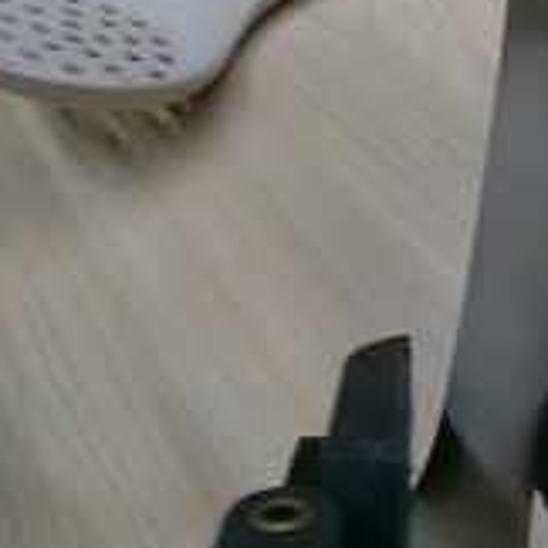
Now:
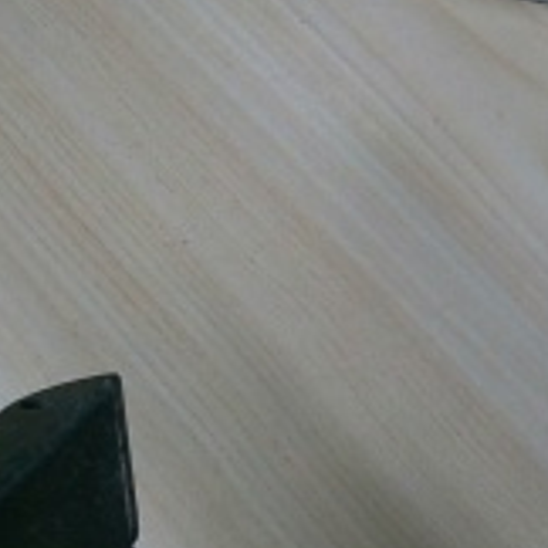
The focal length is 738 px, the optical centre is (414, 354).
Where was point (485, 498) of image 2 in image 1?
out of view
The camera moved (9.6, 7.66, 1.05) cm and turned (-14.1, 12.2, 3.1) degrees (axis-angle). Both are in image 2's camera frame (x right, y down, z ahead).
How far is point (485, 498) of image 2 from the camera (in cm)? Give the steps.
Same point in image 1: out of view, so can't triangulate
Estimated depth ≈ 15.6 cm
